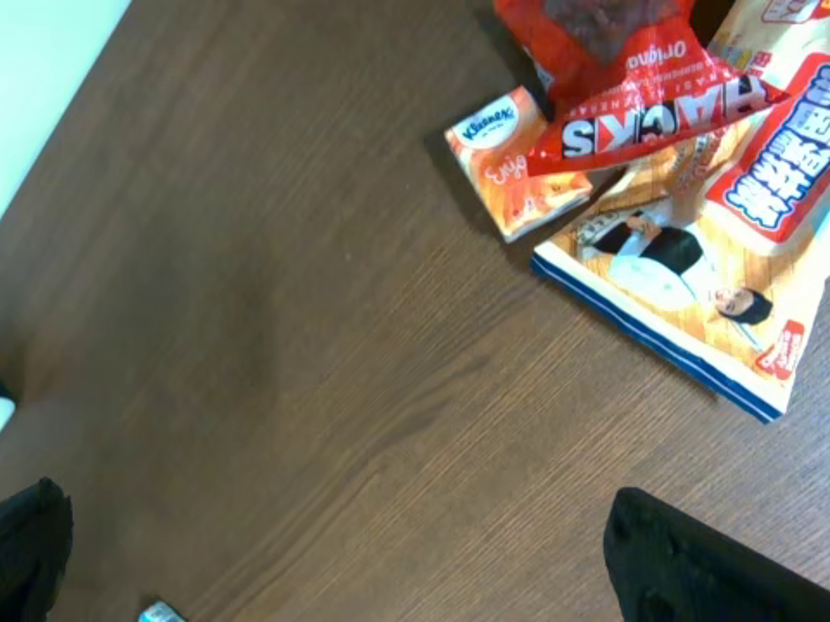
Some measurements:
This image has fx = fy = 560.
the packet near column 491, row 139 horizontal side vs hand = Right
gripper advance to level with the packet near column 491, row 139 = 26.1cm
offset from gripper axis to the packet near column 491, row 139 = Right: 8.7cm; up: 2.7cm
